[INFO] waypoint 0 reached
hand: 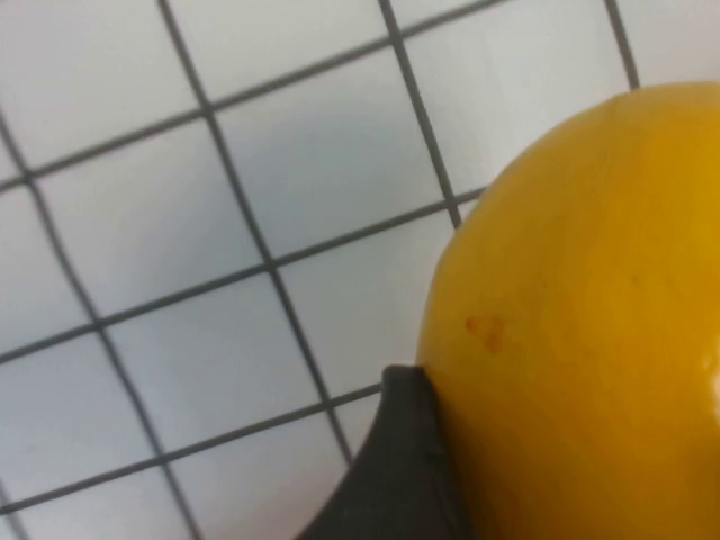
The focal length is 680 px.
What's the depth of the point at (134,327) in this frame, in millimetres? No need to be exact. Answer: 184 mm
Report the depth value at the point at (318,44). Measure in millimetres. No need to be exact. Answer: 165 mm
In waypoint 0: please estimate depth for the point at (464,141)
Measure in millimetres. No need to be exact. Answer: 167 mm
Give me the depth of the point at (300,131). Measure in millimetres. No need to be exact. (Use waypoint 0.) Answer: 170 mm
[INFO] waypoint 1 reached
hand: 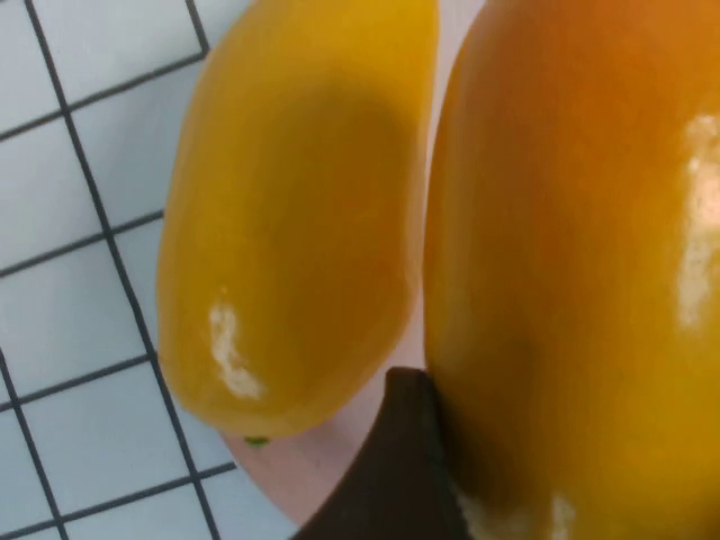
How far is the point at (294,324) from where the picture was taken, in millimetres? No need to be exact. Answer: 151 mm
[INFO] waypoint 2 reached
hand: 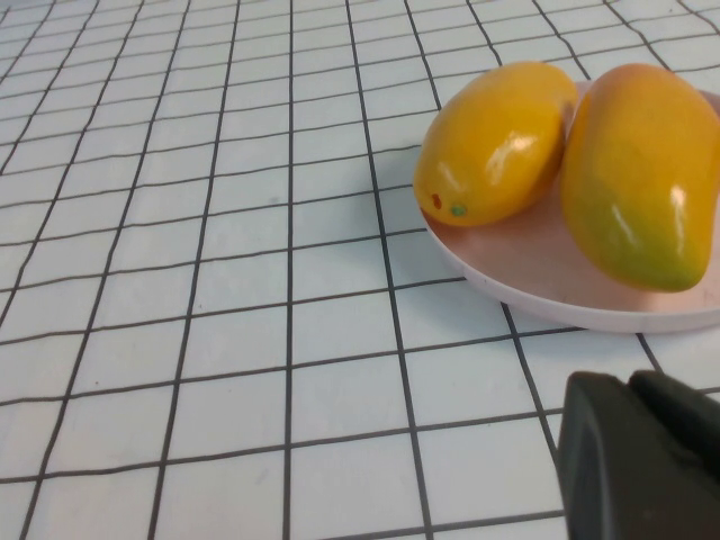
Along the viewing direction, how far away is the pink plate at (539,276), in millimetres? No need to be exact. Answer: 308 mm
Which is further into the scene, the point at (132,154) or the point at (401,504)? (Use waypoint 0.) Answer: the point at (132,154)
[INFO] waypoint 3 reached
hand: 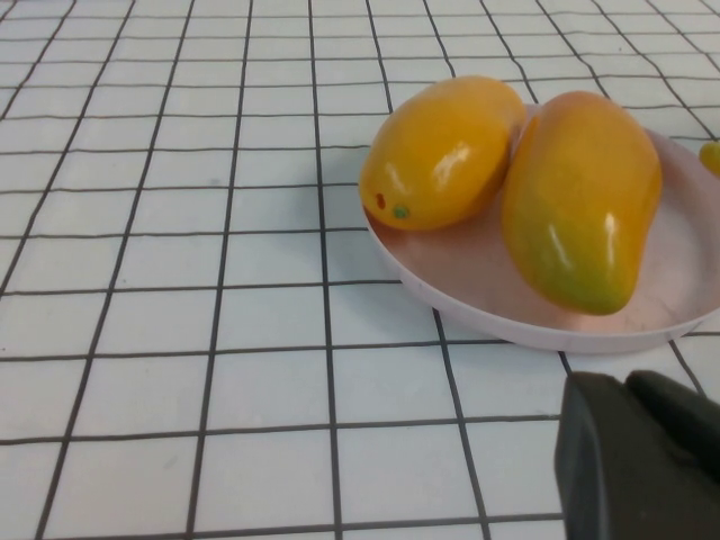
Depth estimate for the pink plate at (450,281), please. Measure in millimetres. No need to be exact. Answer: 313 mm
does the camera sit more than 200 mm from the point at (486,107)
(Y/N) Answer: Y
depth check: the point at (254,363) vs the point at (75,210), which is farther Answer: the point at (75,210)
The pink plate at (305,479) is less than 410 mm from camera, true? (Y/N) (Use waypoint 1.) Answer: Y
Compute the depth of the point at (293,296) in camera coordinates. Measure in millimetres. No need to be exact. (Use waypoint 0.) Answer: 179 mm
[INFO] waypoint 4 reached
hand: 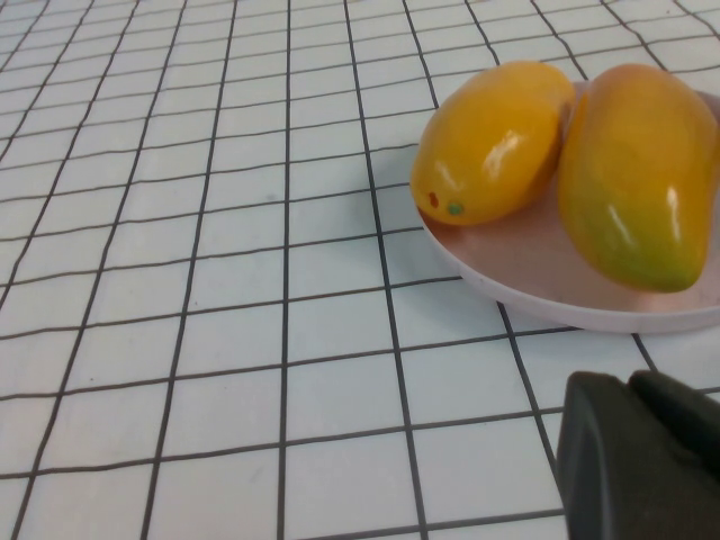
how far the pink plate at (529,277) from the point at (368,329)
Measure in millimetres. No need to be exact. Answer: 77 mm
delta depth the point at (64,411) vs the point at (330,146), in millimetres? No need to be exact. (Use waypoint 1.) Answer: 73 mm
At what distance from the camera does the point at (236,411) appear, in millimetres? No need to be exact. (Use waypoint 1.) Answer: 159 mm
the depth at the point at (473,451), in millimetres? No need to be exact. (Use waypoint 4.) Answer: 248 mm
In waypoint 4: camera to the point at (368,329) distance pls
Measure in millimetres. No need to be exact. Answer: 300 mm
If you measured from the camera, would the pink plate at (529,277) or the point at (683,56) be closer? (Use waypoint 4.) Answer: the pink plate at (529,277)
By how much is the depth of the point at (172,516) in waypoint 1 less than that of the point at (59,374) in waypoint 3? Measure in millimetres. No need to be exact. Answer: 58 mm
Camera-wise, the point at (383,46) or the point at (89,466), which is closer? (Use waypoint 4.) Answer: the point at (89,466)
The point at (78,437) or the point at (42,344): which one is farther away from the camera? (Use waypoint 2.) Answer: the point at (42,344)
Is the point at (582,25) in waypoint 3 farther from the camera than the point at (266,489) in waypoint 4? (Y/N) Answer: Y
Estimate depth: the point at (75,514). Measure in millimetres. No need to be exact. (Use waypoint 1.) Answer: 222 mm
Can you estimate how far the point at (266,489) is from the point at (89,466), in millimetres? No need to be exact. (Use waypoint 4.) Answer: 74 mm
